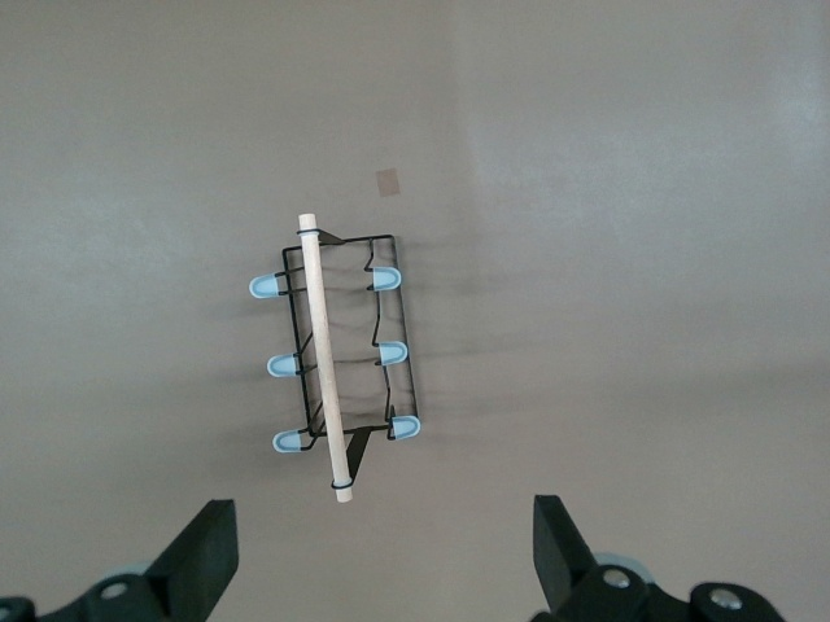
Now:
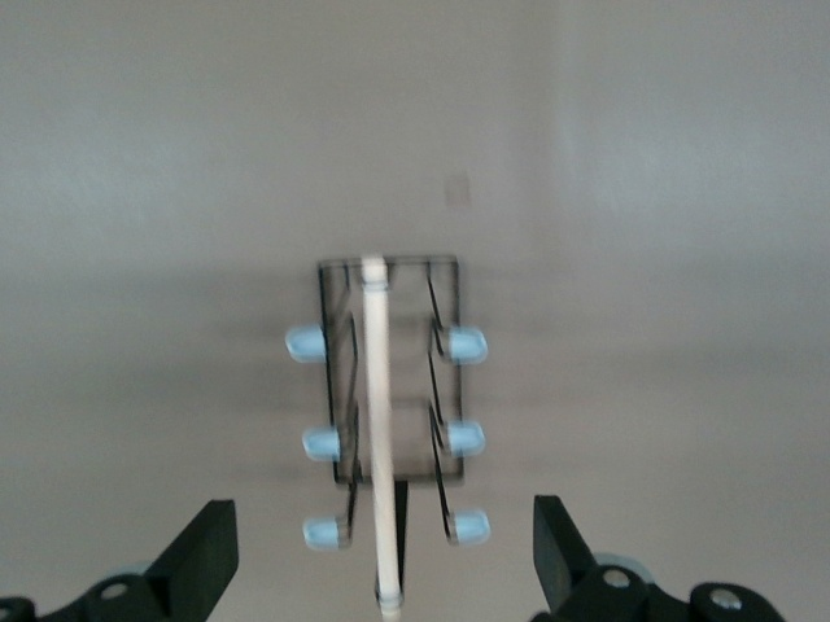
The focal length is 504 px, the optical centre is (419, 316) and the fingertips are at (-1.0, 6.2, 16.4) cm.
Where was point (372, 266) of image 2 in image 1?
[305, 217]
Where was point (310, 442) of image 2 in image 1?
[274, 368]
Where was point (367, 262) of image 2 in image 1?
[301, 215]
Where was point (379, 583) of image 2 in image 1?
[333, 476]
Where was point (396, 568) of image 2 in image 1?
[345, 461]
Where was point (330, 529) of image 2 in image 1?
[294, 437]
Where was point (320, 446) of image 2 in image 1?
[281, 368]
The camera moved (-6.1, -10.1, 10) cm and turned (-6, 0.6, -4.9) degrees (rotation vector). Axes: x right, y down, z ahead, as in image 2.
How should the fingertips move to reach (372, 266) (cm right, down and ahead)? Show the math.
Match in image 1: (305, 217)
Lens distortion: small
With the camera's turn undone = (305, 217) rotated by (6, -0.6, 4.9) degrees = (308, 151)
Shift in y = 151 - 266 = -115 px
Pixels from centre = 151 - 316 = -165 px
Depth = (focal length * move down - pixels from centre * move ahead) / shift = (504 * (-10.1) - (-165) * 10) / (-115) = (-5090.4 - (-1650)) / (-115) = -3440.4 / (-115) = 29.9 cm
Right of the camera = (x - centre x) * depth / focal length = (372 - 419) * 29.9 / 504 = -2.8 cm
Down from the camera = (y - centre y) * depth / focal length = (266 - 316) * 29.9 / 504 = -3.0 cm
Offset = (right, down, depth) - fingertips = (-2.8, -3.0, 29.9) - (-1.0, 6.2, 16.4) = (-1.8, -9.2, 13.5) cm
Between the fingers? no
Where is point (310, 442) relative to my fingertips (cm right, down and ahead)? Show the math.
Match in image 1: (274, 368)
Lens distortion: small
With the camera's turn undone = (274, 368) rotated by (6, -0.6, 4.9) degrees = (267, 302)
Shift in y = 302 - 442 = -140 px
Pixels from centre = 302 - 316 = -14 px
Depth = (focal length * move down - pixels from centre * move ahead) / shift = (504 * (-10.1) - (-14) * 10) / (-140) = (-5090.4 - (-140)) / (-140) = -4950.4 / (-140) = 35.4 cm
Right of the camera = (x - centre x) * depth / focal length = (310 - 419) * 35.4 / 504 = -7.7 cm
Down from the camera = (y - centre y) * depth / focal length = (442 - 316) * 35.4 / 504 = 8.8 cm
Offset = (right, down, depth) - fingertips = (-7.7, 8.8, 35.4) - (-1.0, 6.2, 16.4) = (-6.7, 2.6, 19.0) cm
Between the fingers? no
